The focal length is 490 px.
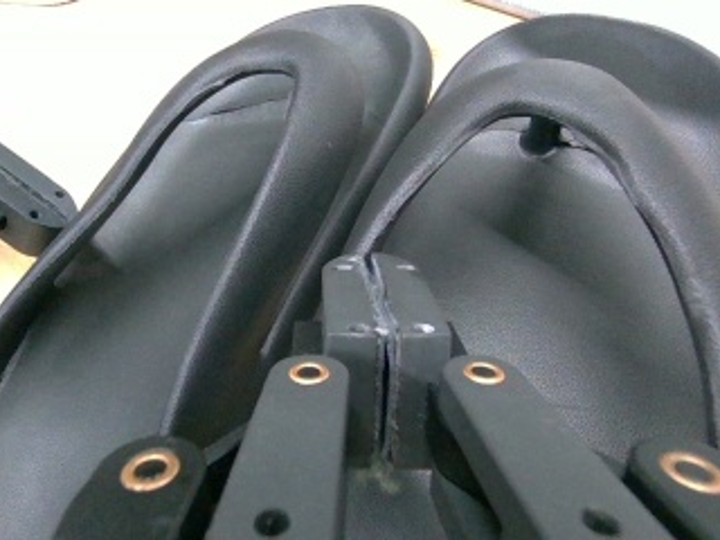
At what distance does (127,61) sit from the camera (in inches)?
10.59

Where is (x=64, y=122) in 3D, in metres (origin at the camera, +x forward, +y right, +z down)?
(0.256, -0.162, -0.081)

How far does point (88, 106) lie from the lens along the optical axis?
258mm

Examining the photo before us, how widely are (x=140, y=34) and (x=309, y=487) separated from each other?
1.003ft

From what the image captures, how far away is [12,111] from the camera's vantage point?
0.27 m

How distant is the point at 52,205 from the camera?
16.1 cm

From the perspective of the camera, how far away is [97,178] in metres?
0.23

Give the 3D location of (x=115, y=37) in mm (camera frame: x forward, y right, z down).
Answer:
(284, -148, -141)

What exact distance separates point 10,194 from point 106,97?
4.98 inches

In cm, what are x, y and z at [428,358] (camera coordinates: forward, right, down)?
(7.7, 1.1, 1.4)

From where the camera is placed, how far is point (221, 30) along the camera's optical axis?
0.866 feet

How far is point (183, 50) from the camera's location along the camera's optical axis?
263mm

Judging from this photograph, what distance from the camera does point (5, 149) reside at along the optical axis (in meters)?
0.16

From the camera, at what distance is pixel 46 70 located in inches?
11.16

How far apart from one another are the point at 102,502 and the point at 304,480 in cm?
2.1
